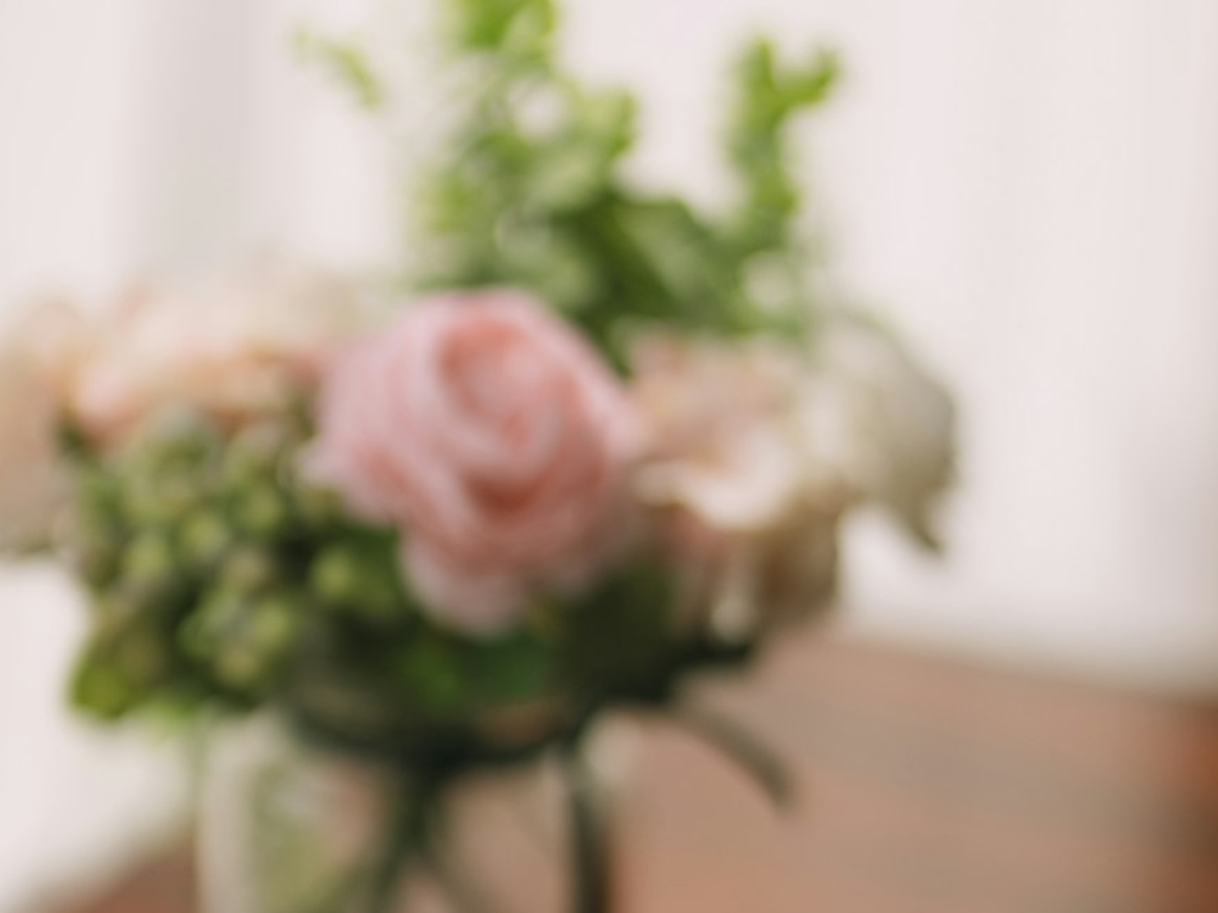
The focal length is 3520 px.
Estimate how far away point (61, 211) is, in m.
1.194
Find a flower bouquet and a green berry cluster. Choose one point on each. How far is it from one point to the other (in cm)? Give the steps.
Flower bouquet: pixel (449, 563), depth ≈ 83.3 cm
Green berry cluster: pixel (214, 566), depth ≈ 85.5 cm
Gap across the image ≈ 5.8 cm
Depth gap = 85.5 - 83.3 = 2.2 cm
Straight-line distance = sqrt(gap across the image^2 + depth gap^2) = sqrt(5.8^2 + 2.2^2) = 6.2 cm
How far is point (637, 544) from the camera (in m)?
0.868
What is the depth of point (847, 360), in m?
0.913
